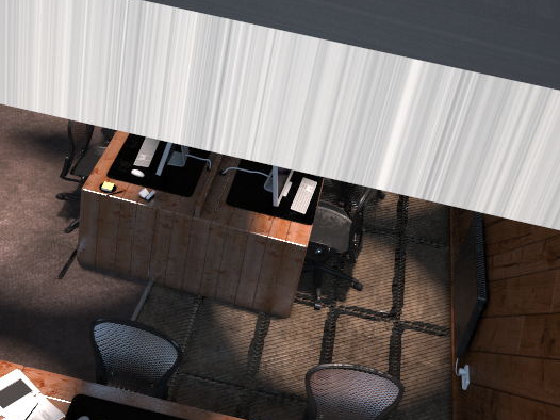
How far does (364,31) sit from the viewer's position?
0.35 meters

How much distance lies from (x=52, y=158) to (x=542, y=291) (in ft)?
15.4

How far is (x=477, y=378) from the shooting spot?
668 centimetres

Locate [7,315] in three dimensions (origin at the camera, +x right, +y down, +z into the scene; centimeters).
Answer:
(-200, 77, 693)

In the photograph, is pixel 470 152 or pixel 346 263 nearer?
pixel 470 152

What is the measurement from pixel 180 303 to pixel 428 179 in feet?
23.2

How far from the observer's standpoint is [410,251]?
8338mm

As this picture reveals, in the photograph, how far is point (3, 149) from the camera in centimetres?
844

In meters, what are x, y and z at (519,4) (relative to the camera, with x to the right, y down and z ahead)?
(0.10, -0.09, 0.40)

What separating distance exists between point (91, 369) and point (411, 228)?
10.8 ft

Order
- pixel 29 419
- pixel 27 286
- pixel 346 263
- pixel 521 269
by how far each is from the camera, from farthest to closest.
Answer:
pixel 346 263 → pixel 27 286 → pixel 521 269 → pixel 29 419

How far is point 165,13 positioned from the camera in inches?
13.5

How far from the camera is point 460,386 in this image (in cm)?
708

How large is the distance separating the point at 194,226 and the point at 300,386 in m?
1.39

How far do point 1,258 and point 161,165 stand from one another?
1487 mm

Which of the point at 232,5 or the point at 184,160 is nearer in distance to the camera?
the point at 232,5

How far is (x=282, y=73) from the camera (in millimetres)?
352

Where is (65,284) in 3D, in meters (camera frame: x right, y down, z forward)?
(-1.65, 0.57, 7.28)

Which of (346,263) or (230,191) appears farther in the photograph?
(346,263)

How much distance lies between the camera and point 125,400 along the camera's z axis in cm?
561

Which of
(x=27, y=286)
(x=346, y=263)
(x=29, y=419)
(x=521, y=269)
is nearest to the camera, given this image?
(x=29, y=419)

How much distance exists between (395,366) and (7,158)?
3.83 m

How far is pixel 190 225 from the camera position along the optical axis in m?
7.06
